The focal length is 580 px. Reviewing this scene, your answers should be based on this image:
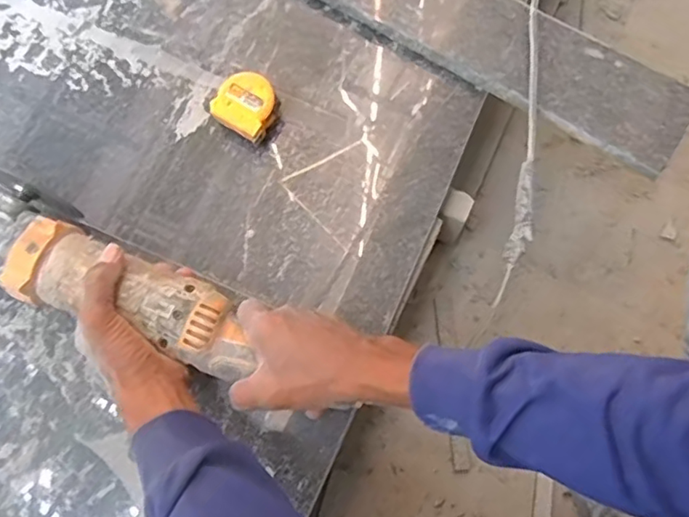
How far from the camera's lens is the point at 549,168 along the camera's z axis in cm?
74.3

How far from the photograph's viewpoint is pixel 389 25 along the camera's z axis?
23.34 inches

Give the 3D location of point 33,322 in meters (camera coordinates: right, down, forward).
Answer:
(-0.289, 0.060, 0.539)

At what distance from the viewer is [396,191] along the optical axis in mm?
567

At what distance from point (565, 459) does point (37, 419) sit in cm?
43.9

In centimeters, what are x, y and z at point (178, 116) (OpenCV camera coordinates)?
(-16.8, -14.4, 58.8)

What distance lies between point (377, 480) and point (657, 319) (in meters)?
0.380

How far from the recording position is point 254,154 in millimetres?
580

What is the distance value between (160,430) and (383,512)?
1.097 feet

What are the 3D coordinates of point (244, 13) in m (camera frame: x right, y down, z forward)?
(-0.105, -0.259, 0.612)

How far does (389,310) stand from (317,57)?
0.275 meters

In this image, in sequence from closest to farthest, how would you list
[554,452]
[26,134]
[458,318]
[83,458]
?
[554,452], [83,458], [26,134], [458,318]

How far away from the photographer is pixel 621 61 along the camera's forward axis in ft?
1.897

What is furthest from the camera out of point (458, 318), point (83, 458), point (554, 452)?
point (458, 318)

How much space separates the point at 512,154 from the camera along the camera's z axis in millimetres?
738

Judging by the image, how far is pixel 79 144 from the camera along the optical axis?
0.580 meters

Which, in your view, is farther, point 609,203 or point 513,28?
point 609,203

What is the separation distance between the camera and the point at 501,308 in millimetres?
700

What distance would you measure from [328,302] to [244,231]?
107 millimetres

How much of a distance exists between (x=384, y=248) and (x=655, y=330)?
0.366 metres

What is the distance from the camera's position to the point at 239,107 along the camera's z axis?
559 millimetres

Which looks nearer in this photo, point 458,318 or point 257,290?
point 257,290

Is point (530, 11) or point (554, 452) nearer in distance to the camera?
point (554, 452)
